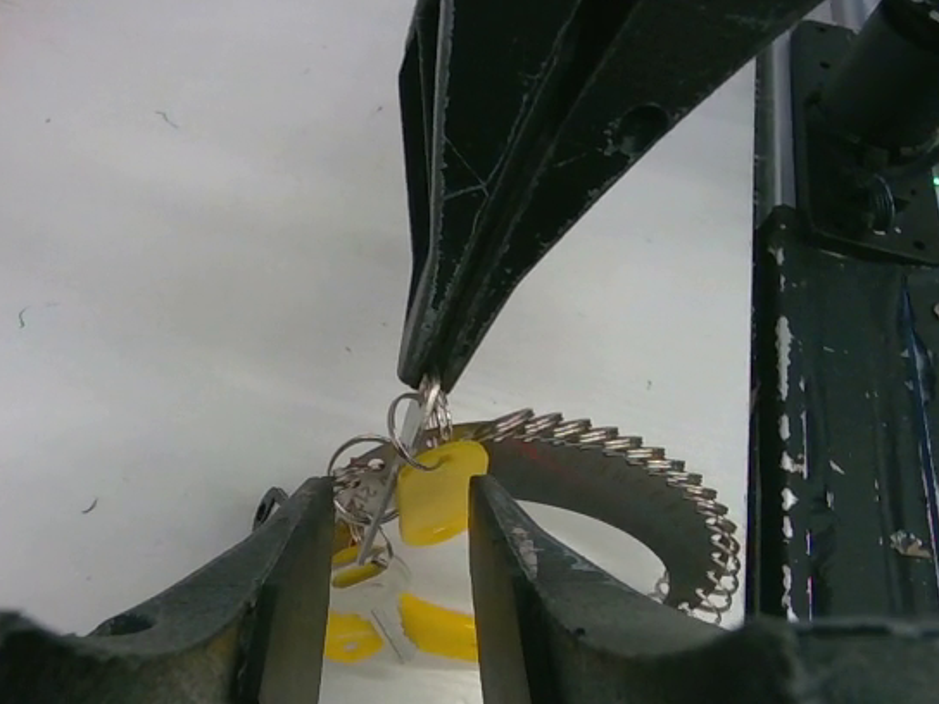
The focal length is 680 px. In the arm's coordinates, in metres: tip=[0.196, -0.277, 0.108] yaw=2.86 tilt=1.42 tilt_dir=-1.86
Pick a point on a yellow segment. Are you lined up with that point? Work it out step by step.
Yellow segment: at (442, 632)
Where the gripper would land if it went straight down: (396, 521)
Offset right in the picture ≈ 0.017 m
Offset up in the picture ≈ -0.011 m
Picture right, in the arm's axes = (cos(yaw), sin(yaw)) = (cos(2.86), sin(2.86)) = (-0.961, 0.278)
Picture up, in the arm's axes = (-sin(yaw), cos(yaw)) = (-0.278, -0.961)
Move = offset right * picture right + offset up * picture up = 0.017 * (-0.961, 0.278) + (-0.011) * (-0.278, -0.961) = (-0.013, 0.015) m
New position = tip + move = (0.196, -0.277) + (-0.013, 0.015) = (0.183, -0.262) m
Length of the move = sqrt((-0.013)^2 + 0.015^2) = 0.01985 m
Lined up (within 0.02 m)? 0.01985 < 0.02, so yes
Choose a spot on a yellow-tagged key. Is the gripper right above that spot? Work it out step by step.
Yellow-tagged key: at (430, 497)
Where the gripper would land if it went straight down: (396, 521)
Offset right in the picture ≈ 0.008 m
Offset up in the picture ≈ 0.003 m
Picture right, in the arm's axes = (cos(yaw), sin(yaw)) = (cos(2.86), sin(2.86)) = (-0.961, 0.278)
Picture up, in the arm's axes = (-sin(yaw), cos(yaw)) = (-0.278, -0.961)
Move = offset right * picture right + offset up * picture up = 0.008 * (-0.961, 0.278) + 0.003 * (-0.278, -0.961) = (-0.009, -0.001) m
New position = tip + move = (0.196, -0.277) + (-0.009, -0.001) = (0.187, -0.278) m
Length of the move = sqrt((-0.009)^2 + (-0.001)^2) = 0.009 m
Lined up (within 0.02 m)? 0.009 < 0.02, so yes
